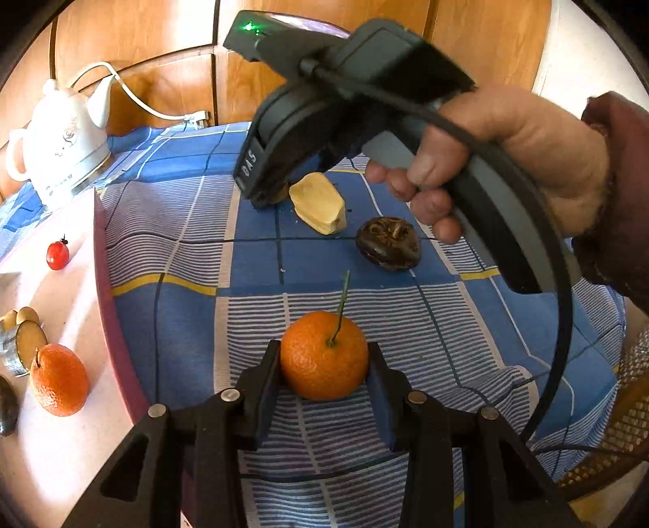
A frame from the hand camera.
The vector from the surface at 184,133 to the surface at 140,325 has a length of 0.362 m.
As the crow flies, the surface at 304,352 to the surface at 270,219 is 0.130 m.
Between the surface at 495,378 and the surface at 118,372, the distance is 0.192 m.
